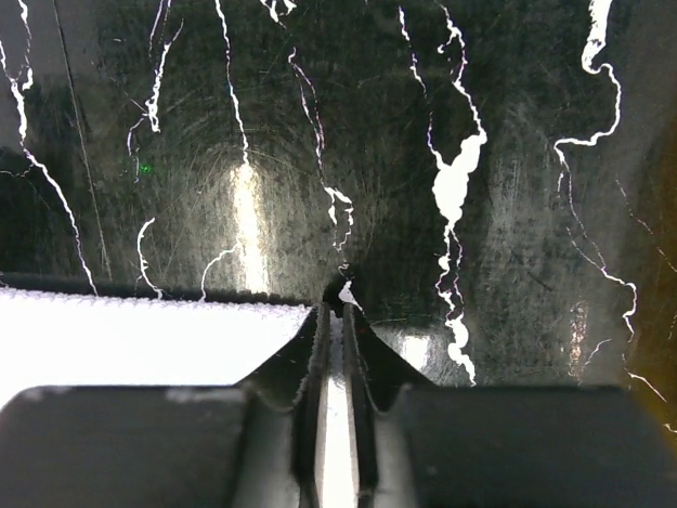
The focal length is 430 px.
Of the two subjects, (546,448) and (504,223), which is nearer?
(546,448)

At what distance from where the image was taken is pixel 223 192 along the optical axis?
0.145 meters

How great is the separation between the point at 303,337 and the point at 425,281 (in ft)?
0.173

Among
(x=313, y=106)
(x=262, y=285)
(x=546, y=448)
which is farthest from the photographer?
(x=262, y=285)

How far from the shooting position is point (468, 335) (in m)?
0.149

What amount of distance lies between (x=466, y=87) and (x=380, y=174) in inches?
1.40

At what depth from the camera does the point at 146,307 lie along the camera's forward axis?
0.161 metres

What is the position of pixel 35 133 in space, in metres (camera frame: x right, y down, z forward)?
(-0.106, -0.042, 0.148)

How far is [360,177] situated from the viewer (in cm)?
13.7

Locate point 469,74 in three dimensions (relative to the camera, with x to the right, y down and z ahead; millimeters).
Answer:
(38, -52, 123)

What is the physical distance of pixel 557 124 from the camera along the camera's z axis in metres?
0.124

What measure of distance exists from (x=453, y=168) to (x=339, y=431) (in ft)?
0.350

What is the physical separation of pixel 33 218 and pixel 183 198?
0.062 metres

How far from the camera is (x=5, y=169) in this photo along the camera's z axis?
154 mm

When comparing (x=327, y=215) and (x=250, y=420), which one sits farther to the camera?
(x=327, y=215)

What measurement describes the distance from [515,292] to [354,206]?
2.40 inches

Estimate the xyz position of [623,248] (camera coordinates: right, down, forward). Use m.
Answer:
(0.090, -0.002, 0.132)

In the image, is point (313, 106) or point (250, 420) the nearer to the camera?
point (250, 420)

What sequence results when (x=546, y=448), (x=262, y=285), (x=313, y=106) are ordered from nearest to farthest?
(x=546, y=448)
(x=313, y=106)
(x=262, y=285)

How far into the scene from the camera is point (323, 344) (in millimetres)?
118

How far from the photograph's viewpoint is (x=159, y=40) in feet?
0.434

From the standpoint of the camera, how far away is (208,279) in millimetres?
156

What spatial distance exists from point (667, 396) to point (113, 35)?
0.221 m
